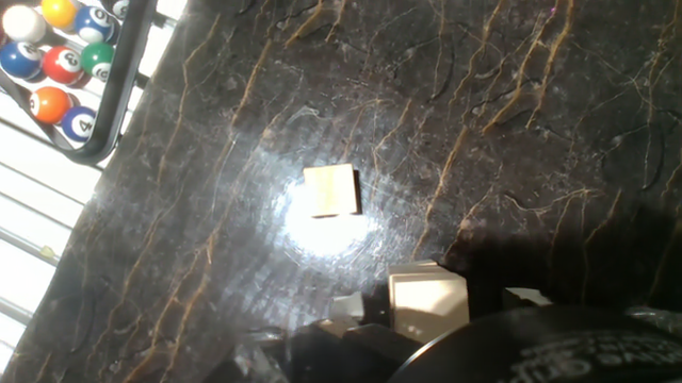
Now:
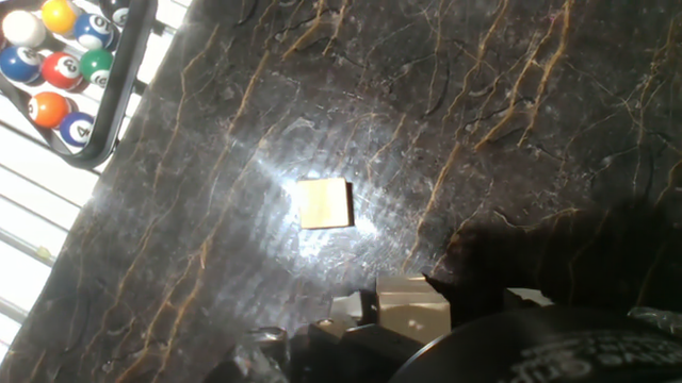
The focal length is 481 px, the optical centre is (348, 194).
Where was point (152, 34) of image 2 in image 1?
[153, 26]
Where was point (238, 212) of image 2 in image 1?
[243, 204]
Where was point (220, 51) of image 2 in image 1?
[221, 41]
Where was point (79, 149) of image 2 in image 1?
[81, 144]
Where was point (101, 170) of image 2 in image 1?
[104, 166]
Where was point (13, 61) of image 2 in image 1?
[13, 56]
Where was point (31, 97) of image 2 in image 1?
[32, 93]
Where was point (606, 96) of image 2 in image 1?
[614, 74]
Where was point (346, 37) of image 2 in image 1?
[349, 23]
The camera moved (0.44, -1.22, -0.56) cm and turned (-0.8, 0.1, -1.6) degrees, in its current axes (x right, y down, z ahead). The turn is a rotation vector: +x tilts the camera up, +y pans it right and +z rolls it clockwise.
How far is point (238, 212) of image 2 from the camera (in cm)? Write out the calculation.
Same point in image 1: (243, 204)
Lens distortion: small
Corrected for the turn = (243, 204) rotated by (0.8, -0.1, 1.6) degrees = (242, 194)
Shift in y = 194 - 212 = -18 px
Pixels from centre = 194 - 194 = 0 px
Depth = (focal length * move down - pixels from centre * move ahead) / shift = (481 * (-1.22) - 0 * (-0.56)) / (-18) = (-586.82 - 0) / (-18) = -586.82 / (-18) = 32.6 cm
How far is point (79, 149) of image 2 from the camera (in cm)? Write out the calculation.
Same point in image 1: (81, 144)
Lens distortion: small
Corrected for the turn = (81, 144) rotated by (0.8, -0.1, 1.6) degrees = (81, 130)
Shift in y = 130 - 149 = -19 px
Pixels from centre = 130 - 194 = -64 px
Depth = (focal length * move down - pixels from centre * move ahead) / shift = (481 * (-1.22) - (-64) * (-0.56)) / (-19) = (-586.82 - 35.84) / (-19) = -622.66 / (-19) = 32.8 cm
